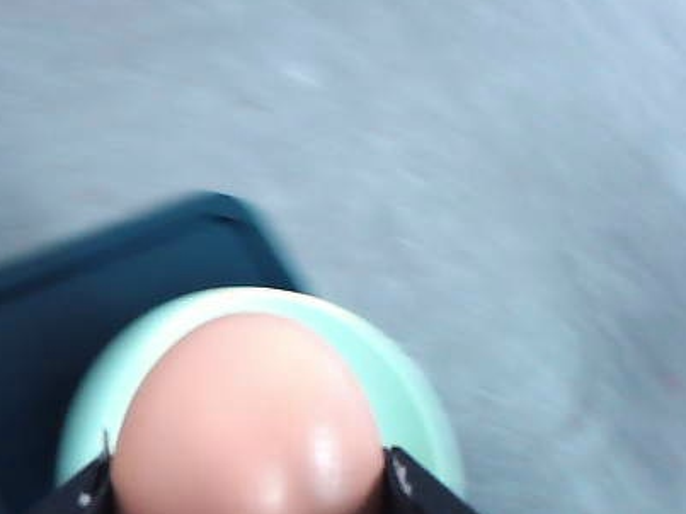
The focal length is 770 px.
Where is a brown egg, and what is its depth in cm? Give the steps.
Pixel: (251, 460)
Opposite edges: (118, 505), (380, 505)
Size in pixels = 380 - 118 = 262 px
True size ≈ 3.9 cm
Distance from the camera = focal length × true size / size in pixels = 770 × 3.9 / 262 = 11.5 cm
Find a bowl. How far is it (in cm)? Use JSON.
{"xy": [412, 422], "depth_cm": 29.3}
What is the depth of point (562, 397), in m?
0.396
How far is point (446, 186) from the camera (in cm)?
43.9
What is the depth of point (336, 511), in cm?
10.9
